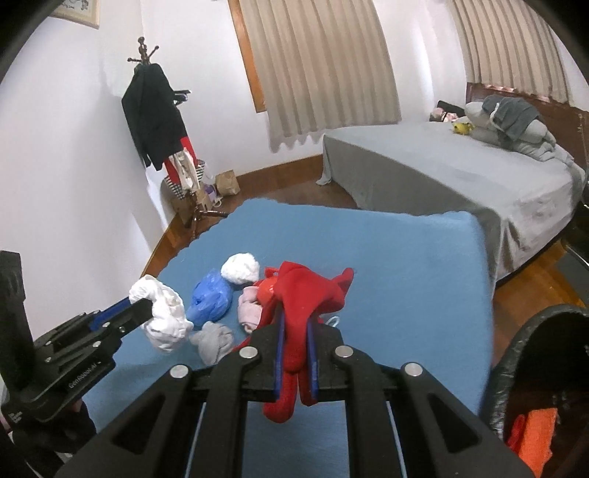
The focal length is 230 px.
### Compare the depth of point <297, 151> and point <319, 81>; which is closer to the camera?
point <319, 81>

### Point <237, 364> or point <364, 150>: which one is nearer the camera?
point <237, 364>

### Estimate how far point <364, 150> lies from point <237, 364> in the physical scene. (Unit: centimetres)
139 centimeters

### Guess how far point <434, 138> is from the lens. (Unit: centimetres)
118 centimeters

